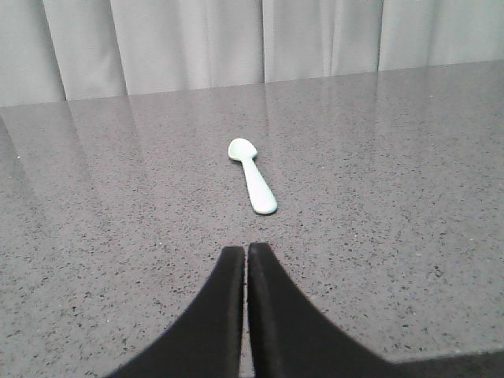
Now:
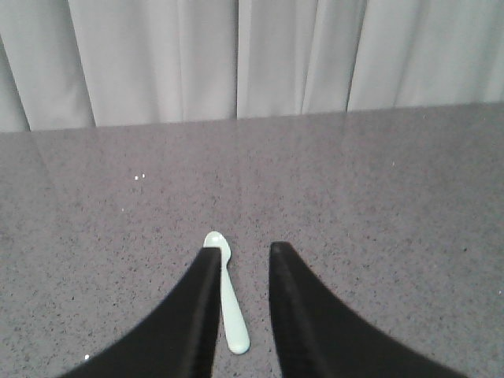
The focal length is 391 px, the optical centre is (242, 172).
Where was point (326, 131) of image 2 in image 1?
[356, 82]
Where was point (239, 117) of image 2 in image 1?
[267, 81]
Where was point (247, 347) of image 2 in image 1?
[275, 209]
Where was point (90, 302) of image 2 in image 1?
[111, 191]
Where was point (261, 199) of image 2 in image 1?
[289, 123]
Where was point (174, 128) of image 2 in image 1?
[202, 92]
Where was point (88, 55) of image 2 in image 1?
[121, 21]
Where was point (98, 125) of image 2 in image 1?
[129, 94]
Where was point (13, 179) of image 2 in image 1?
[47, 128]
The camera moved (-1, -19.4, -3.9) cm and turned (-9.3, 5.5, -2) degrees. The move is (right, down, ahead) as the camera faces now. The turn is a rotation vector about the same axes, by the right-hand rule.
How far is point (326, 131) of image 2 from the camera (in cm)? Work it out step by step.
In image 1: (356, 82)
Lens distortion: small
Corrected for the turn = (356, 82) rotated by (9.3, -5.5, 2) degrees = (325, 19)
Disparity in y = 19 - 131 = -112 px
Pixels from centre = 19 - 172 = -153 px
Depth = (focal length × move down - pixels from centre × move ahead) / disparity = (391 × (-19.4) - (-153) × (-3.9)) / (-112) = (-7585.4 - 596.7) / (-112) = -8182.1 / (-112) = 73.1 cm
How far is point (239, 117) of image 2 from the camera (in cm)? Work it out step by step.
In image 1: (267, 81)
Lens distortion: small
Corrected for the turn = (267, 81) rotated by (9.3, -5.5, 2) degrees = (234, 11)
Disparity in y = 11 - 117 = -106 px
Pixels from centre = 11 - 172 = -161 px
Depth = (focal length × move down - pixels from centre × move ahead) / disparity = (391 × (-19.4) - (-161) × (-3.9)) / (-106) = (-7585.4 - 627.9) / (-106) = -8213.3 / (-106) = 77.5 cm
